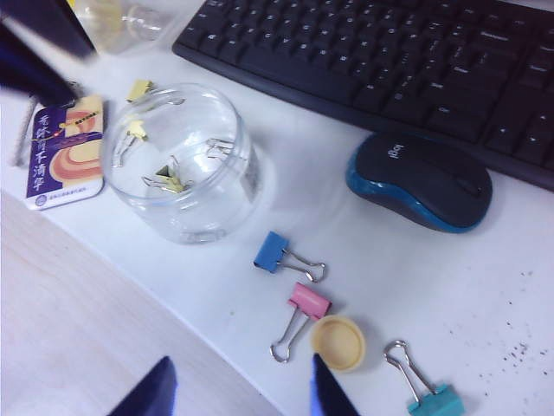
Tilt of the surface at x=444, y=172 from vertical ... 73°
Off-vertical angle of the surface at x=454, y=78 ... 85°
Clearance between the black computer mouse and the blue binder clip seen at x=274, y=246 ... 2.0 inches
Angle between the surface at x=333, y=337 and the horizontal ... 6°
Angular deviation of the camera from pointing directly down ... 30°
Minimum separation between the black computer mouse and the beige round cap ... 3.0 inches
